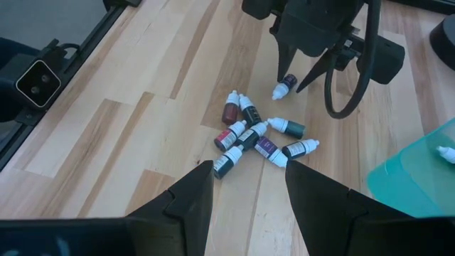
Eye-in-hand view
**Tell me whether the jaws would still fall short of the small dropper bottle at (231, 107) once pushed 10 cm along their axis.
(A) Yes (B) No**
(A) Yes

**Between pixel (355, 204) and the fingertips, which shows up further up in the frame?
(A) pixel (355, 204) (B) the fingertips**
(B) the fingertips

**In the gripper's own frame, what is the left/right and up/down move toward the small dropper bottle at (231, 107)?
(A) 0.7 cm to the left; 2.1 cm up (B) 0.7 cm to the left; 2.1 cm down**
(B) 0.7 cm to the left; 2.1 cm down

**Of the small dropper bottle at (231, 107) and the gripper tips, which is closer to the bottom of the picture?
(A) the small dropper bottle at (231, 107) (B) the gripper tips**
(B) the gripper tips

